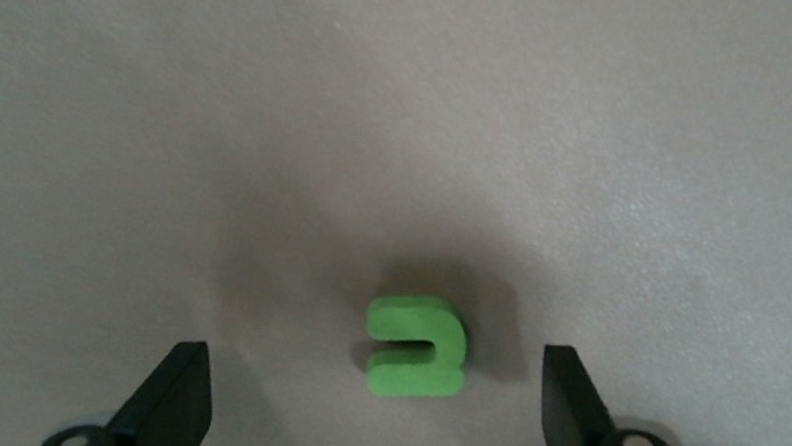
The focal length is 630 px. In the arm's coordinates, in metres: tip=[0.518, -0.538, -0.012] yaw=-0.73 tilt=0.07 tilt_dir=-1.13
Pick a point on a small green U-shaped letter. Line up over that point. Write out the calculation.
Small green U-shaped letter: at (449, 344)
Spot straight below the gripper: (375, 385)
Offset right in the image ≈ 0.018 m
Offset up in the image ≈ 0.016 m
Image right, in the arm's axes = (cos(yaw), sin(yaw)) = (cos(-0.73), sin(-0.73)) = (0.745, -0.667)
Image up, in the arm's axes = (-sin(yaw), cos(yaw)) = (0.667, 0.745)
Move = offset right × image right + offset up × image up = 0.018 × (0.745, -0.667) + 0.016 × (0.667, 0.745) = (0.024, 0.000) m
New position = tip + move = (0.518, -0.538) + (0.024, 0.000) = (0.542, -0.538) m
Distance to move = √(0.024² + 0.000²) = 0.024 m
Lined up to begin with (within 0.02 m)? 0.024 ≥ 0.02, so no
